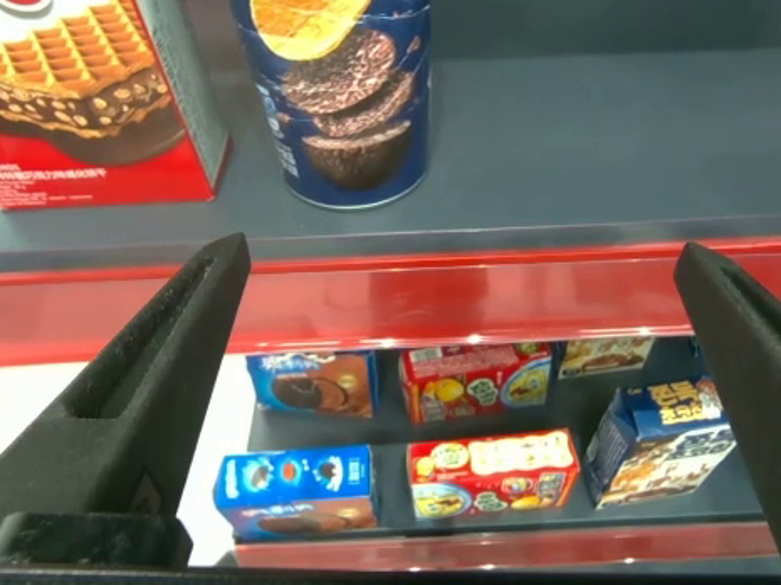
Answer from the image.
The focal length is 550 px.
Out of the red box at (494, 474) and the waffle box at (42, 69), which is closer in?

The waffle box

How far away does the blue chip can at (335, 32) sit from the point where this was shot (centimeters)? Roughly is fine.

18 centimeters

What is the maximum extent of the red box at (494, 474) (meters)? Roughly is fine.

0.15 meters

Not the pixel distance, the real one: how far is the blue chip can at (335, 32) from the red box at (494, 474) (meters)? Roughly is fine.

0.39 meters

